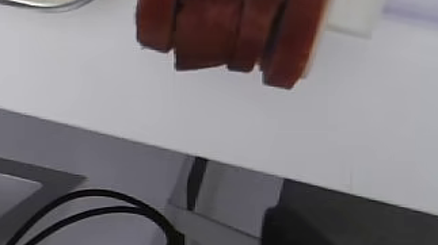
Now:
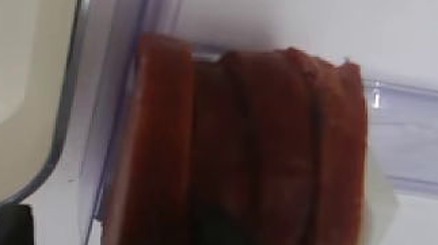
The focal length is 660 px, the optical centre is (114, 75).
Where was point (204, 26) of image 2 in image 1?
out of view
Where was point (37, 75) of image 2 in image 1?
out of view
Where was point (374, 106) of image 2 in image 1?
out of view
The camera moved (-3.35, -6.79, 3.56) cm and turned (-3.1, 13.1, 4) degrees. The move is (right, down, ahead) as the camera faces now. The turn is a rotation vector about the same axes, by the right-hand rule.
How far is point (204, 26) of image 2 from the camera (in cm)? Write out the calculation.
In image 1: out of view, so can't triangulate
Depth by eye ~ 17.4 cm
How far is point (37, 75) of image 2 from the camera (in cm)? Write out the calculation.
In image 1: out of view, so can't triangulate
Depth by eye ~ 17.9 cm
